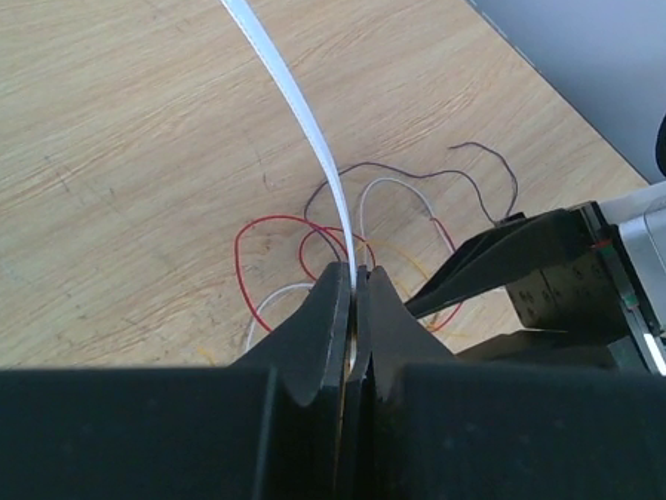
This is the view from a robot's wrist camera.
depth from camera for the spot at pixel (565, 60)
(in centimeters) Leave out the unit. 74.1
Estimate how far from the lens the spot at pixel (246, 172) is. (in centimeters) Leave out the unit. 46.9
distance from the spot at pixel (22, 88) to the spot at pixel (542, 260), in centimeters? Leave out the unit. 38.4
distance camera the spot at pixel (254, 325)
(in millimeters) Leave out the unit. 416
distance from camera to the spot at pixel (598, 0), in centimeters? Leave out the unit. 67.6
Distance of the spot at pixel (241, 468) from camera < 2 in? Yes
